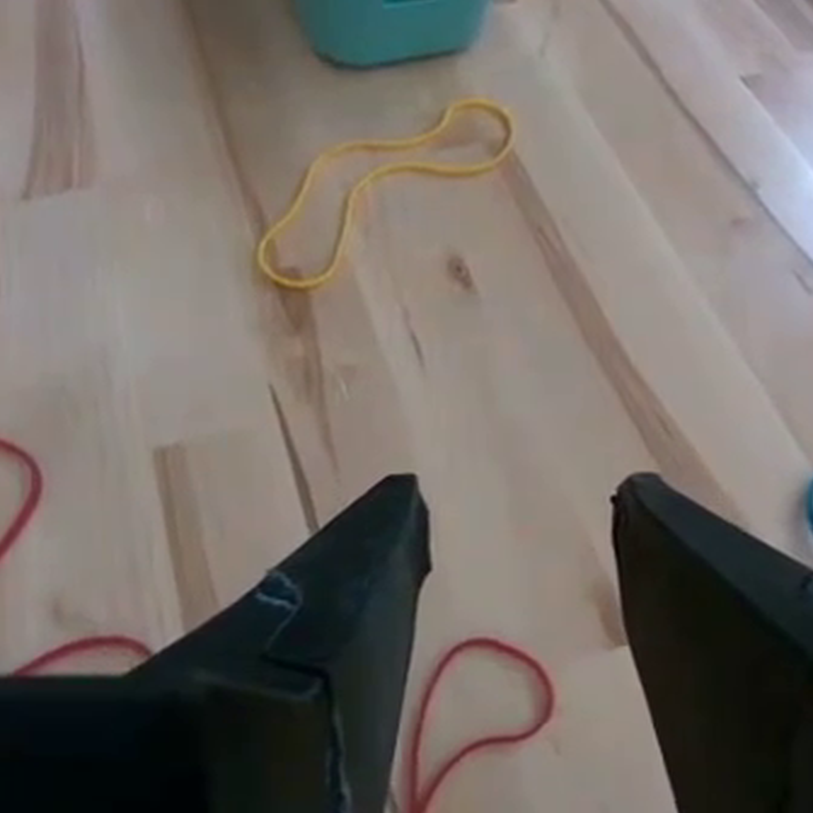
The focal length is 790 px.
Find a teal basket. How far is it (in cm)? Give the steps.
Location: (393, 8)
Edges: (296, 8), (487, 8)
Apparent span = 487 - 296 = 191 px
Actual span: about 8.8 cm
Depth = focal length * actual span / apparent span = 790 * 8.8 / 191 = 36.4 cm
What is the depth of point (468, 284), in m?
0.313
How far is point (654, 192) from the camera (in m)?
0.348
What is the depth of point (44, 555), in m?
0.245
